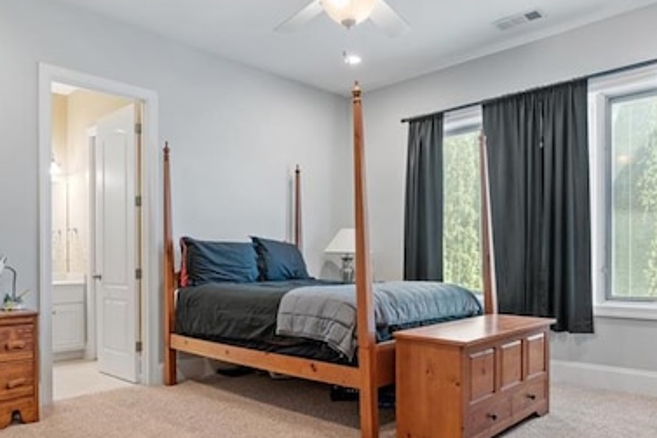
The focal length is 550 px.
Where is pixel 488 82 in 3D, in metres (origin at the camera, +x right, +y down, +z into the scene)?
(1.41, -1.18, 4.98)

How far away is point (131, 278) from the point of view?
4445 millimetres

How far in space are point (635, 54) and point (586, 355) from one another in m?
2.25

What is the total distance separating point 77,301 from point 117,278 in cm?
121

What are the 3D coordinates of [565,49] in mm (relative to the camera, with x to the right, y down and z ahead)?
(1874, -1319, 4522)

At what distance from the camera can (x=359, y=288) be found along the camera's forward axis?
2.80m

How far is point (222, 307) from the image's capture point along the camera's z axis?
3.83m

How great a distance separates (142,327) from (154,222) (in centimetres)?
86

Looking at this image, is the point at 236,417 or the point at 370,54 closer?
the point at 236,417

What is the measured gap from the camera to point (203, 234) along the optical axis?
478cm

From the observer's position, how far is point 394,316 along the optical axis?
122 inches

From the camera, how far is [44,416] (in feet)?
11.0

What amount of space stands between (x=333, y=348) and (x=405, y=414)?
52 centimetres

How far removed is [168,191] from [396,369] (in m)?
2.46

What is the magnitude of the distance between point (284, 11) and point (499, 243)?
253cm

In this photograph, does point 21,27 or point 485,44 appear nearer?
point 21,27

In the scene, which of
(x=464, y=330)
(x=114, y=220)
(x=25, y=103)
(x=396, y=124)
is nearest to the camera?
(x=464, y=330)

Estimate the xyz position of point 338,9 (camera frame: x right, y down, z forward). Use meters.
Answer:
(0.05, -1.10, 3.02)

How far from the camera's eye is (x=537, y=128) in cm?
455

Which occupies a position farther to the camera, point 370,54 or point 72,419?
point 370,54

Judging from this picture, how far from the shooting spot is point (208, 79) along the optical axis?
4897 mm

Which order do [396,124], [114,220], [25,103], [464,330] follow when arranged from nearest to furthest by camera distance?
[464,330] < [25,103] < [114,220] < [396,124]

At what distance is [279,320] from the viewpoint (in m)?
3.30
